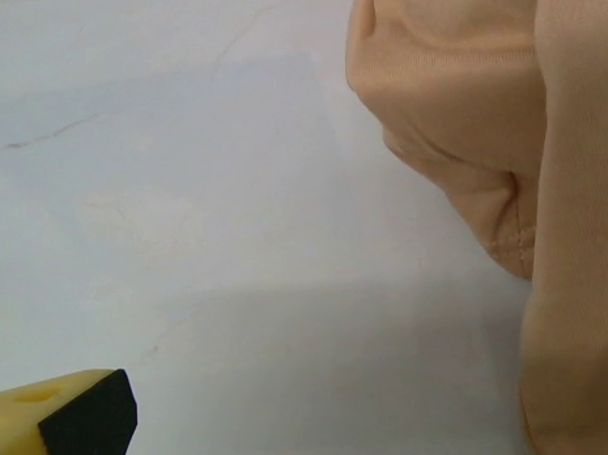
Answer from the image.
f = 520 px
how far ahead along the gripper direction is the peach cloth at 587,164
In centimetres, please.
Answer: 1.2 centimetres
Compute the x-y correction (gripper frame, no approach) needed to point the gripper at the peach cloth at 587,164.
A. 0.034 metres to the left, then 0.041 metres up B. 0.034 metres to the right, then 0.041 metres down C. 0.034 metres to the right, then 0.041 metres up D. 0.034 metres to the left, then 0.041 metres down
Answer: C
